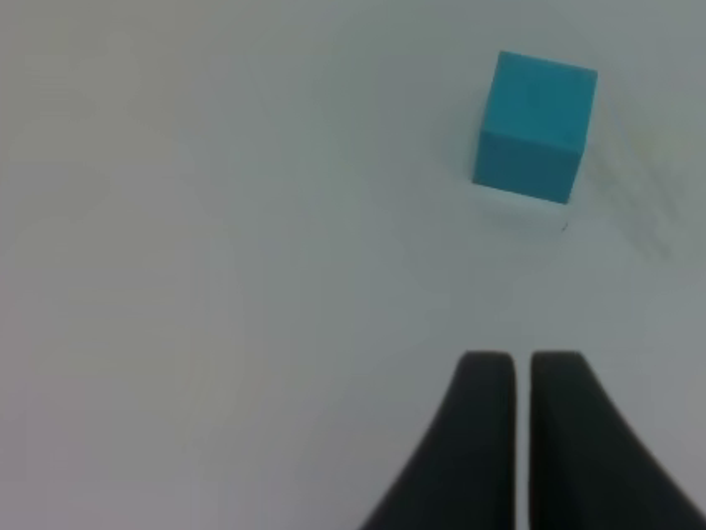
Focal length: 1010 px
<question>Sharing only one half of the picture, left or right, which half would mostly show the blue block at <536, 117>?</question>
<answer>Right</answer>
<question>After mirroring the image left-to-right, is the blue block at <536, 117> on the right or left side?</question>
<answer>Left</answer>
